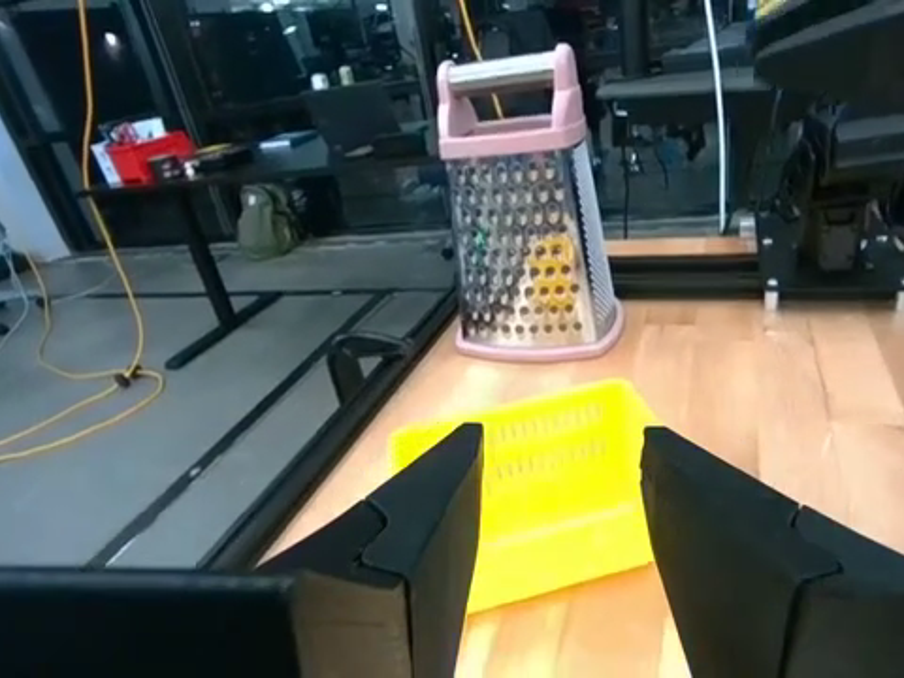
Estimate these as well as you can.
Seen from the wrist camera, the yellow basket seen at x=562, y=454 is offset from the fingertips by 1.1 inches to the right.
